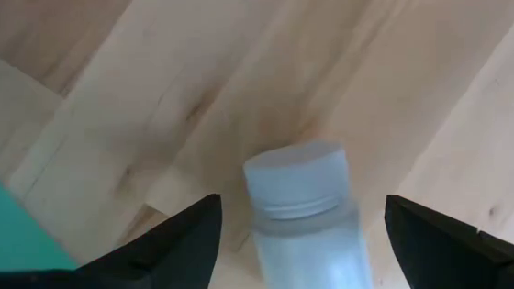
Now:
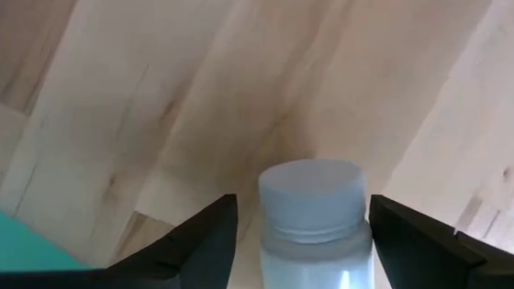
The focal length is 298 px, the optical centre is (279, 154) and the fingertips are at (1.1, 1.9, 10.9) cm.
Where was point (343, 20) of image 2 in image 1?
[365, 49]
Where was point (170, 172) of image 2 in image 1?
[184, 170]
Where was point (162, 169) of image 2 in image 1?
[176, 167]
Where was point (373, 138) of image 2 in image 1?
[378, 159]
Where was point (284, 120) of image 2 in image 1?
[300, 133]
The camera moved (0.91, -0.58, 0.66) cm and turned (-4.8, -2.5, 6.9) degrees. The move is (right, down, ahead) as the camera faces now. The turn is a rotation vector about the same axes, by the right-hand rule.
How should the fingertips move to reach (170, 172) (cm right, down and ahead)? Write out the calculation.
In image 1: (184, 170)
Lens distortion: small
Without the rotation = (184, 170) rotated by (4.8, 2.5, -6.9) degrees = (199, 155)
Parallax in x = 199 - 170 = 29 px
Pixels from centre = 199 - 279 = -80 px
Depth = (focal length · move right - pixels from centre · move ahead) / parallax = (298 · 0.91 - (-80) · 0.66) / 29 = (271.18 - (-52.8)) / 29 = 323.98 / 29 = 11.2 cm
Right of the camera = (x - centre x) · depth / focal length = (170 - 279) · 11.2 / 298 = -4.1 cm
Down from the camera = (y - centre y) · depth / focal length = (172 - 154) · 11.2 / 298 = 0.7 cm
Offset = (right, down, depth) - fingertips = (-4.1, 0.7, 11.2) - (1.1, 1.9, 10.9) = (-5.2, -1.2, 0.3) cm
Between the fingers? no
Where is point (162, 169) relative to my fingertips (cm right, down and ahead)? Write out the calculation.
In image 1: (176, 167)
Lens distortion: small
Without the rotation = (176, 167) rotated by (4.8, 2.5, -6.9) degrees = (191, 153)
Parallax in x = 191 - 162 = 29 px
Pixels from centre = 191 - 279 = -88 px
Depth = (focal length · move right - pixels from centre · move ahead) / parallax = (298 · 0.91 - (-88) · 0.66) / 29 = (271.18 - (-58.08)) / 29 = 329.26 / 29 = 11.4 cm
Right of the camera = (x - centre x) · depth / focal length = (162 - 279) · 11.4 / 298 = -4.5 cm
Down from the camera = (y - centre y) · depth / focal length = (169 - 154) · 11.4 / 298 = 0.6 cm
Offset = (right, down, depth) - fingertips = (-4.5, 0.6, 11.4) - (1.1, 1.9, 10.9) = (-5.6, -1.3, 0.5) cm
Between the fingers? no
